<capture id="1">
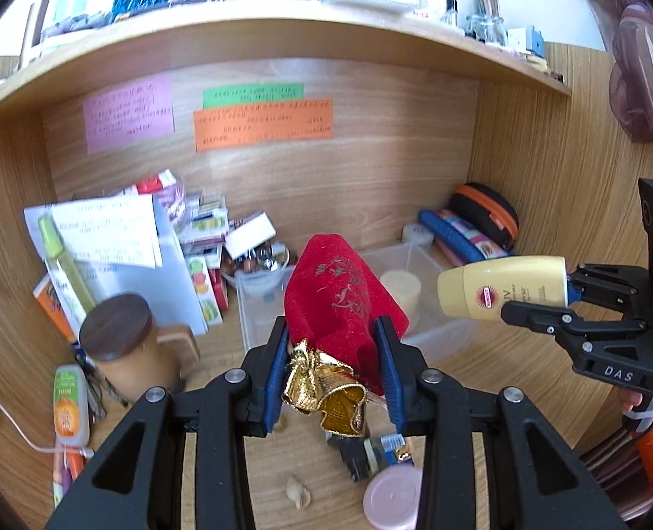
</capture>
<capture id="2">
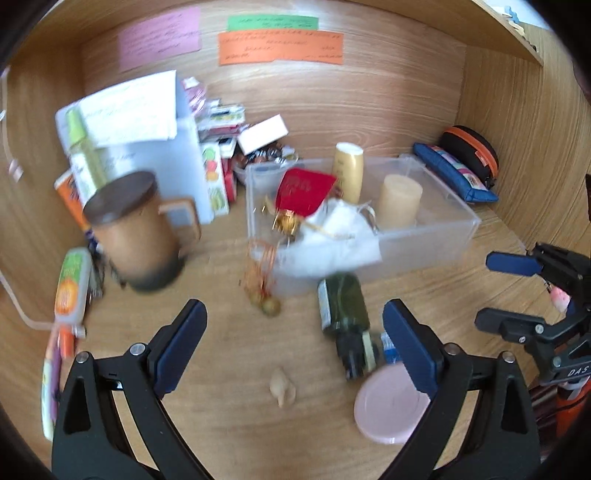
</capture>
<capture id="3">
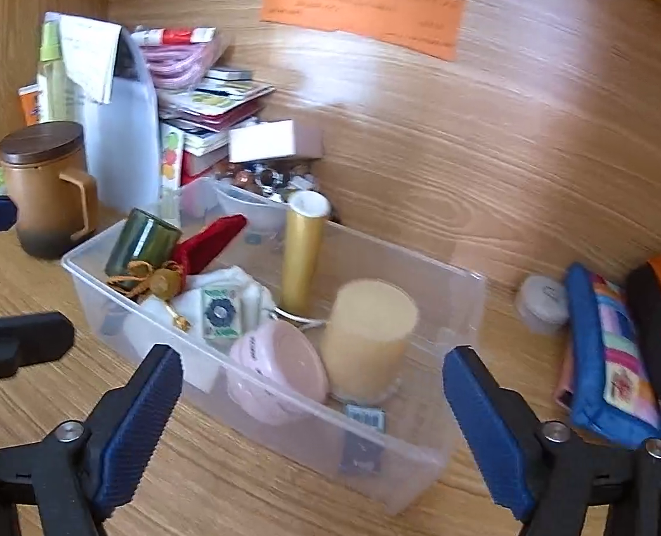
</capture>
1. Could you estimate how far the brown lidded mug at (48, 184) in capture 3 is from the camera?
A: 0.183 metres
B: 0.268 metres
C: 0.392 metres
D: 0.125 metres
B
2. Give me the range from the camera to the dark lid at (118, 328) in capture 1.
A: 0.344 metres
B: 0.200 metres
B
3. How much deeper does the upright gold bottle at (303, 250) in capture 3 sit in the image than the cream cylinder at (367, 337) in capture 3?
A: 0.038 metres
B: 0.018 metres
A
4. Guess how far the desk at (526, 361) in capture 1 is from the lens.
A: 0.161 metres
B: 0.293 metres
B
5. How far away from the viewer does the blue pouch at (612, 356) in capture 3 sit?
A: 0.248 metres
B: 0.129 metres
A
